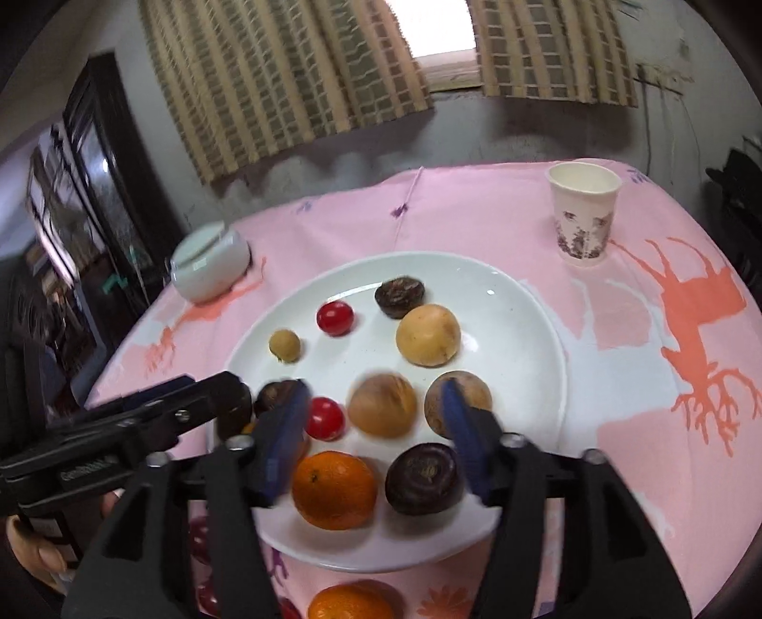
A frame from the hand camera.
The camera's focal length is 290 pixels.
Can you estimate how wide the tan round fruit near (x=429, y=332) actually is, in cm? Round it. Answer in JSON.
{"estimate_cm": 4}
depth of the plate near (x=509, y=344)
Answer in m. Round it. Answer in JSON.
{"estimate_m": 0.19}
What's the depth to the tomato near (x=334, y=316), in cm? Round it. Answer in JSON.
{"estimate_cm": 24}
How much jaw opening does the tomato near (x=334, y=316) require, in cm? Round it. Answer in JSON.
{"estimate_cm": 3}
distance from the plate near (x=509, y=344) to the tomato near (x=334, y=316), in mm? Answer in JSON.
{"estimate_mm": 140}
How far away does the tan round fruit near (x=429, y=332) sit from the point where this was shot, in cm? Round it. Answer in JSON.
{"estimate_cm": 19}
